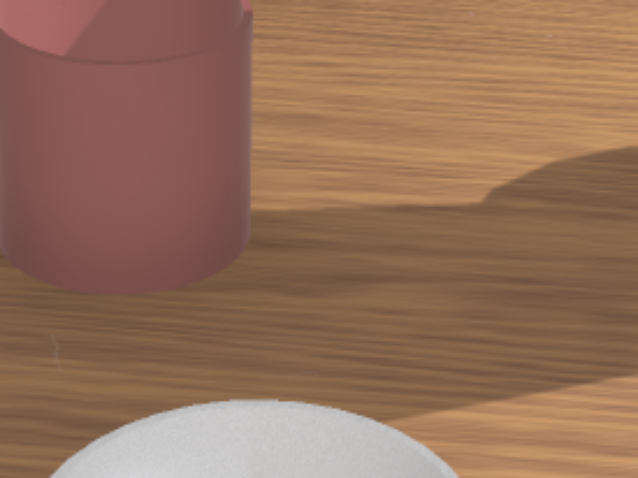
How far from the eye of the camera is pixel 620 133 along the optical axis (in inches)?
29.91

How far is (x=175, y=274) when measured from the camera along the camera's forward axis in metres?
0.649

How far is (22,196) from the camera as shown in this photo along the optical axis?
64.2cm

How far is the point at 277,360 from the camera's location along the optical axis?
61.5 centimetres

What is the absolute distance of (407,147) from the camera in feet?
2.442

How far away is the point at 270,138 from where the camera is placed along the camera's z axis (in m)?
0.748
